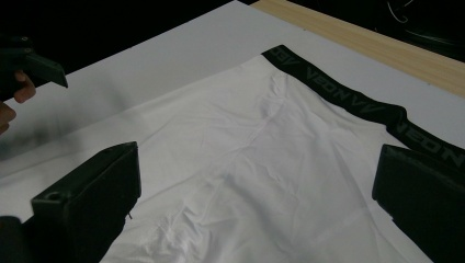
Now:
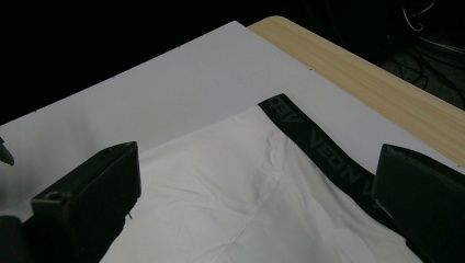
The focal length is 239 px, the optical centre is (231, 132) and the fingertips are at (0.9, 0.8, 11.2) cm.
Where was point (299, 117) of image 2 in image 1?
[297, 60]
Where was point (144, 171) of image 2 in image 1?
[166, 109]
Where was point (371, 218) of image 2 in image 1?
[359, 118]
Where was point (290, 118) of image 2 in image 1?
[288, 62]
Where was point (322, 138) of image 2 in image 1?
[317, 72]
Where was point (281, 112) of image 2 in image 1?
[281, 58]
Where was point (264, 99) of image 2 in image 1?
[266, 50]
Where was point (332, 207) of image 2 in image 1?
[327, 115]
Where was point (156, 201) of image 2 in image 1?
[179, 126]
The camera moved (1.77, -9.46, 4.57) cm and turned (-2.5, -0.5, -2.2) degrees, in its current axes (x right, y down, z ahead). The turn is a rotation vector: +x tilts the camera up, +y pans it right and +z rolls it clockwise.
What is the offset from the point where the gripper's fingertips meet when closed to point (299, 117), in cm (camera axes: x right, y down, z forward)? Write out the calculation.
In image 1: (297, 60)
Lens distortion: small
With the camera's turn undone = (297, 60) rotated by (2.5, 0.5, 2.2) degrees = (303, 51)
Disparity in y = 51 − 117 = -66 px
Pixels from centre = 51 − 132 = -81 px
Depth = (focal length × move down − pixels from centre × move ahead) ÷ disparity = (239 × (-9.46) − (-81) × 4.57) ÷ (-66) = (-2260.94 − (-370.17)) ÷ (-66) = -1890.77 ÷ (-66) = 28.6 cm
Right of the camera = (x − centre x) × depth ÷ focal length = (299 − 231) × 28.6 ÷ 239 = 8.1 cm
Down from the camera = (y − centre y) × depth ÷ focal length = (117 − 132) × 28.6 ÷ 239 = -1.8 cm
From the fingertips = (right, down, depth) − fingertips = (8.1, -1.8, 28.6) − (0.9, 0.8, 11.2) = (7.2, -2.6, 17.4) cm
Between the fingers? no
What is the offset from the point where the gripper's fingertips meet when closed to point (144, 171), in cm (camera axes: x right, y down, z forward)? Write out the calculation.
In image 1: (166, 109)
Lens distortion: small
With the camera's turn undone = (166, 109) rotated by (2.5, 0.5, 2.2) degrees = (169, 96)
Disparity in y = 96 − 171 = -75 px
Pixels from centre = 96 − 132 = -36 px
Depth = (focal length × move down − pixels from centre × move ahead) ÷ disparity = (239 × (-9.46) − (-36) × 4.57) ÷ (-75) = (-2260.94 − (-164.52)) ÷ (-75) = -2096.42 ÷ (-75) = 28.0 cm
Right of the camera = (x − centre x) × depth ÷ focal length = (144 − 231) × 28.0 ÷ 239 = -10.2 cm
Down from the camera = (y − centre y) × depth ÷ focal length = (171 − 132) × 28.0 ÷ 239 = 4.6 cm
From the fingertips = (right, down, depth) − fingertips = (-10.2, 4.6, 28.0) − (0.9, 0.8, 11.2) = (-11.1, 3.8, 16.8) cm
Between the fingers? no
